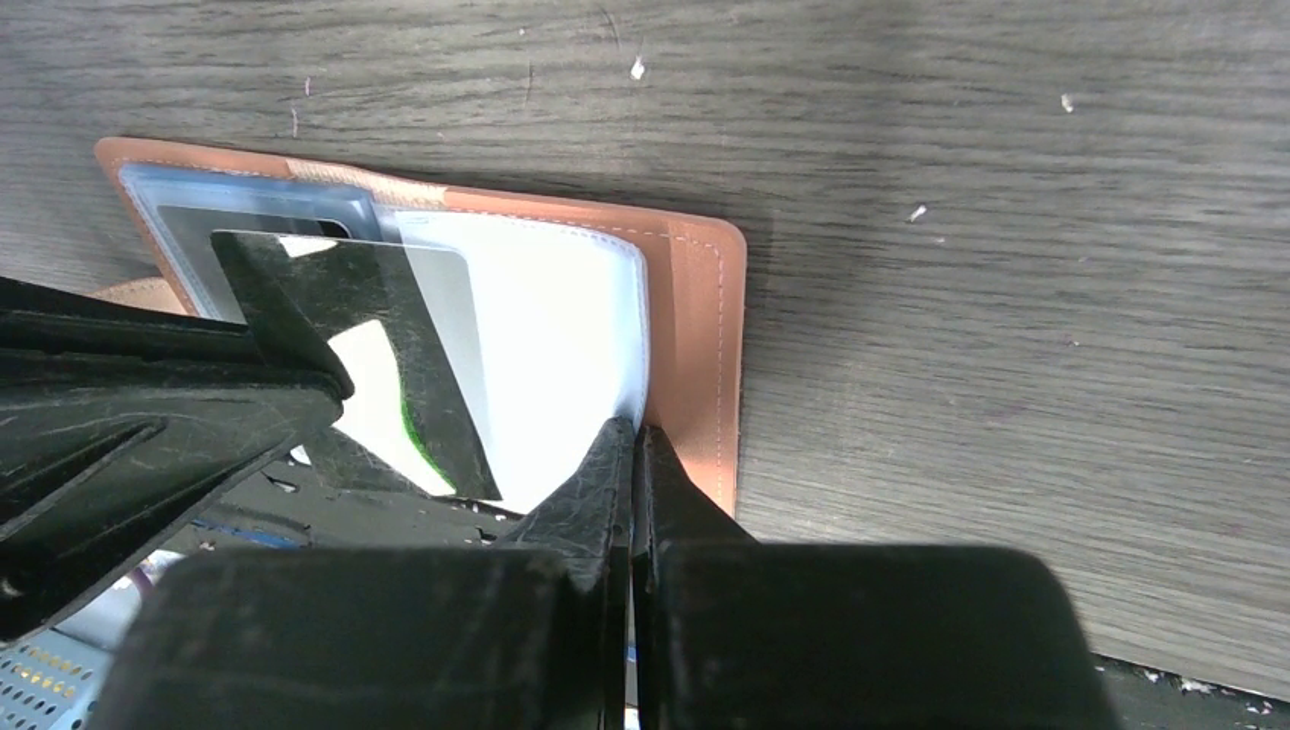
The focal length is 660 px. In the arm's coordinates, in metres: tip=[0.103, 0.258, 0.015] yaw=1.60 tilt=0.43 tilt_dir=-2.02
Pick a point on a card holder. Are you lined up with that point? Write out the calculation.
Card holder: at (695, 350)
Where the gripper would land: (647, 420)
Error right in the picture ≈ 0.012 m
Error up in the picture ≈ 0.027 m
Picture right, in the arm's axes = (cos(yaw), sin(yaw)) = (cos(1.60), sin(1.60)) = (-0.029, 1.000)
Picture up, in the arm's axes = (-sin(yaw), cos(yaw)) = (-1.000, -0.029)
Move = error right * picture right + error up * picture up = 0.012 * (-0.029, 1.000) + 0.027 * (-1.000, -0.029) = (-0.027, 0.011) m
Target = tip + move = (0.103, 0.258) + (-0.027, 0.011) = (0.076, 0.269) m
Distance to move = sqrt((-0.027)^2 + 0.011^2) = 0.029 m
Lined up (within 0.02 m)? 0.029 >= 0.02, so no
